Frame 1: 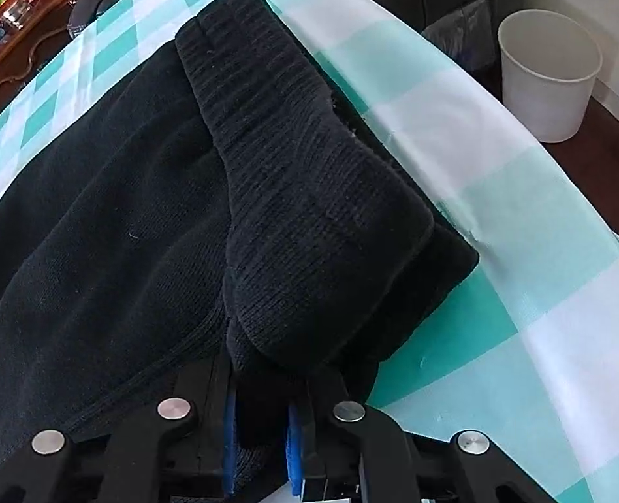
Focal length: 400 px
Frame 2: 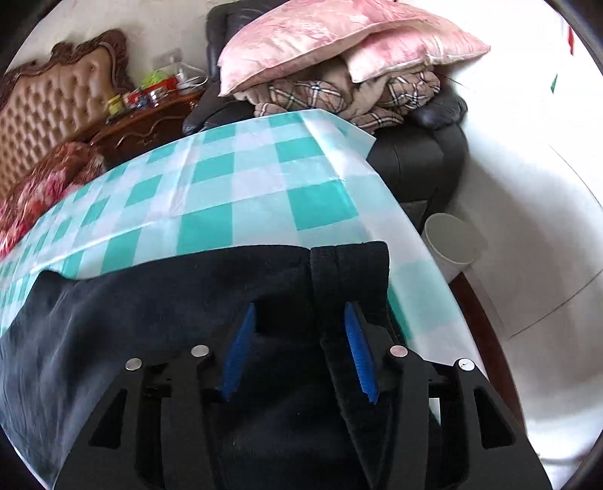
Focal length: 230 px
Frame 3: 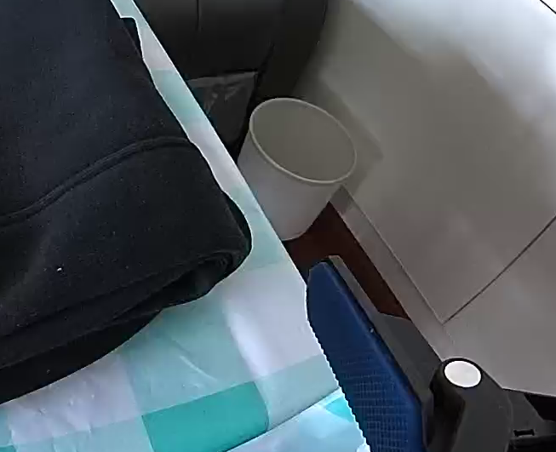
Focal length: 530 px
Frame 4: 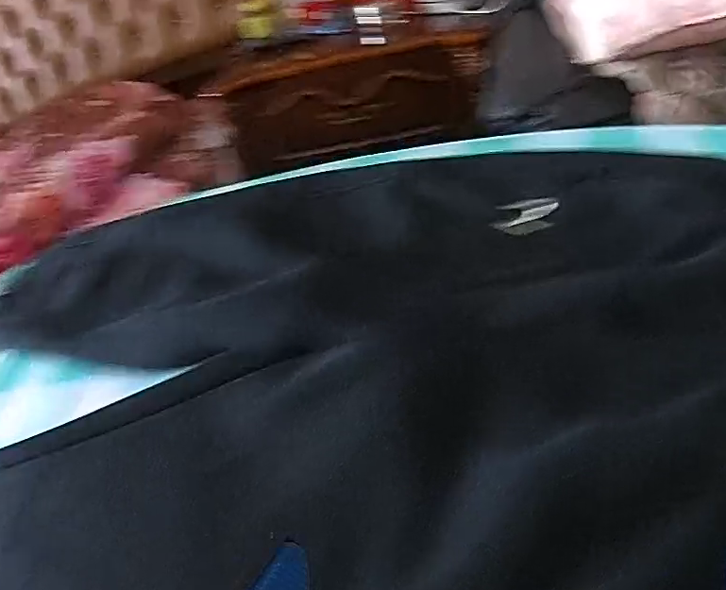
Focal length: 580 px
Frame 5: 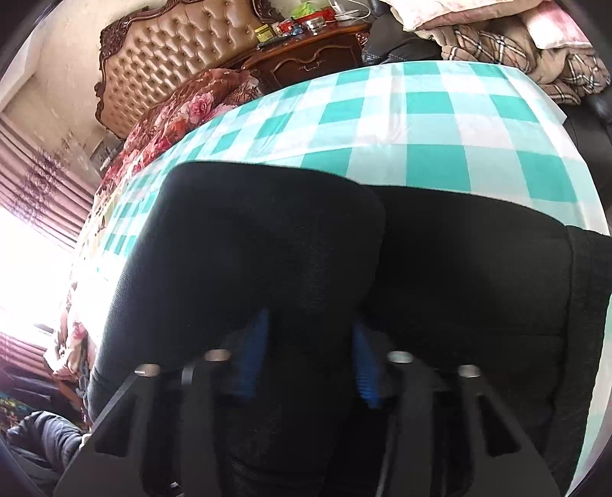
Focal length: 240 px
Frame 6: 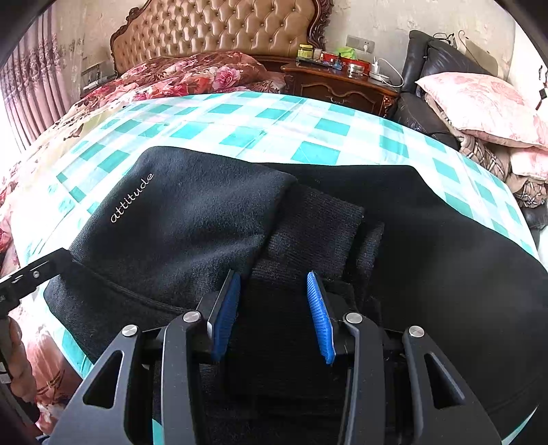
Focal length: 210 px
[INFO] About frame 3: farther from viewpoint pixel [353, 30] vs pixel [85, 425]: pixel [353, 30]
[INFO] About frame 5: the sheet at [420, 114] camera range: 20 cm
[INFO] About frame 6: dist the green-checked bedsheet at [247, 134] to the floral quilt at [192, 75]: 71 cm
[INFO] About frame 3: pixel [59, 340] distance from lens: 17 cm
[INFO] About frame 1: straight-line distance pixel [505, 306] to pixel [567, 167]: 86 cm
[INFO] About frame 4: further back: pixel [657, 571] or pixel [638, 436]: pixel [638, 436]
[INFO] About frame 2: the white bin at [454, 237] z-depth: 79 cm
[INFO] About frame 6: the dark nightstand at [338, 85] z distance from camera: 80 cm
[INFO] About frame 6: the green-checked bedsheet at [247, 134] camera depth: 31 cm
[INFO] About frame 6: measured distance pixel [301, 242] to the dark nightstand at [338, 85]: 99 cm
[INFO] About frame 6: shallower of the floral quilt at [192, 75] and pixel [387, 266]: pixel [387, 266]
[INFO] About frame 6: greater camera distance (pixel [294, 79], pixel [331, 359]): pixel [294, 79]
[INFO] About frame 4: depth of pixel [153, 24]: 141 cm
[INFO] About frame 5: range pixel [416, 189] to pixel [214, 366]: 16 cm
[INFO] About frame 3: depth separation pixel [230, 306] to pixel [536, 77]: 51 cm
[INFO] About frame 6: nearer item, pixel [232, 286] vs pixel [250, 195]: pixel [232, 286]
